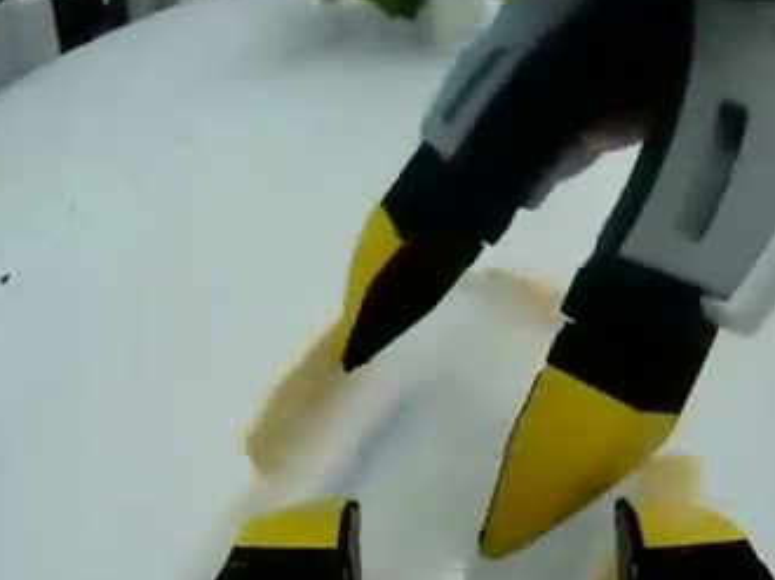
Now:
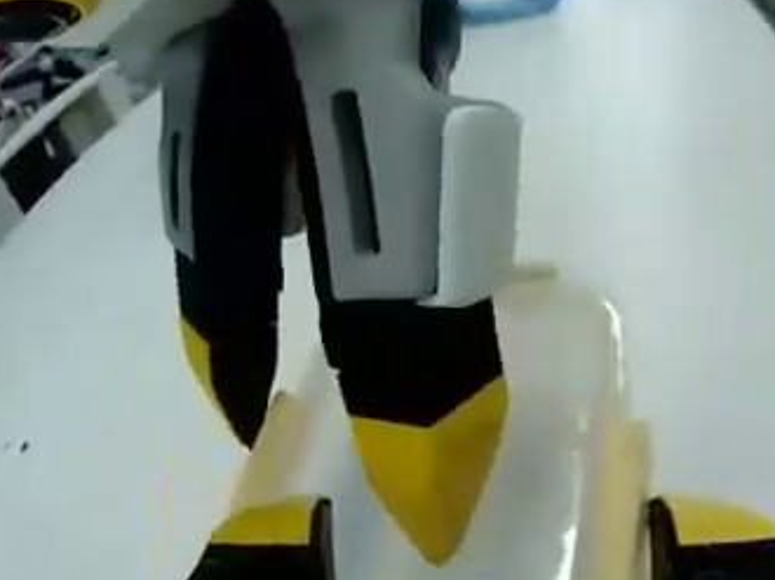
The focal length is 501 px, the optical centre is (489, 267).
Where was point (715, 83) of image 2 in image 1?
hidden
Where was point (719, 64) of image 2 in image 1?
hidden
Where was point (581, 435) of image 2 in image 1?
hidden
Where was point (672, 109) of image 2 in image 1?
hidden
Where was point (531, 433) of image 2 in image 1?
hidden
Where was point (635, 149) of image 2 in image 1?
hidden
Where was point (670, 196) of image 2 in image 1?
hidden
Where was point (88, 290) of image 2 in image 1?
[120, 147]
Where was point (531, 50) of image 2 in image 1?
hidden
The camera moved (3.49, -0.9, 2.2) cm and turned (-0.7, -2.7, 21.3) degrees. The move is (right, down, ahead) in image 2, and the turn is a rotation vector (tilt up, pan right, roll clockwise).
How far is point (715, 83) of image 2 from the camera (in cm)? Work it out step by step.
Same point in image 1: hidden, so can't triangulate
Depth by eye ≈ 39.9 cm
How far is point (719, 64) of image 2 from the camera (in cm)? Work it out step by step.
Same point in image 1: hidden, so can't triangulate
Depth by eye ≈ 42.6 cm
